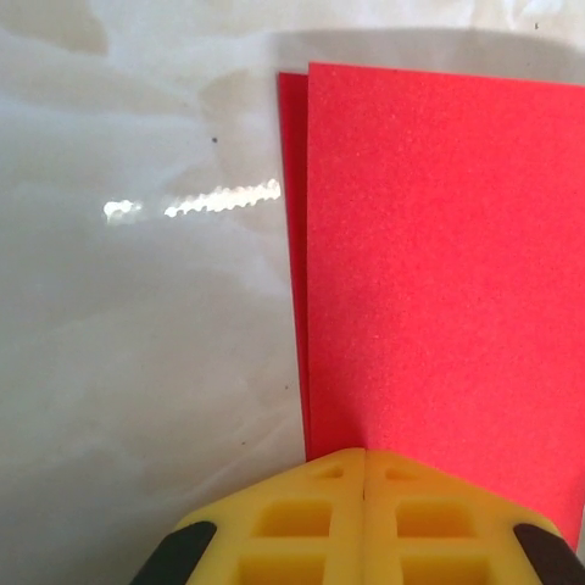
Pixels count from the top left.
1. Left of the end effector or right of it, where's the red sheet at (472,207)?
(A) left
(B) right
(B)
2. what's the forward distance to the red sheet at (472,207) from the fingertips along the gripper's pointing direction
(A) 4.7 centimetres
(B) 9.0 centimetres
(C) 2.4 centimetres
(C)
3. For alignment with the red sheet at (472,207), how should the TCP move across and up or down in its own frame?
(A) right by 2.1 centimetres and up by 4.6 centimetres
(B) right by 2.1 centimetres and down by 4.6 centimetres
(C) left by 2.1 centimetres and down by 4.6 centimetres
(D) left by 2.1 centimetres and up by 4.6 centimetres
(A)
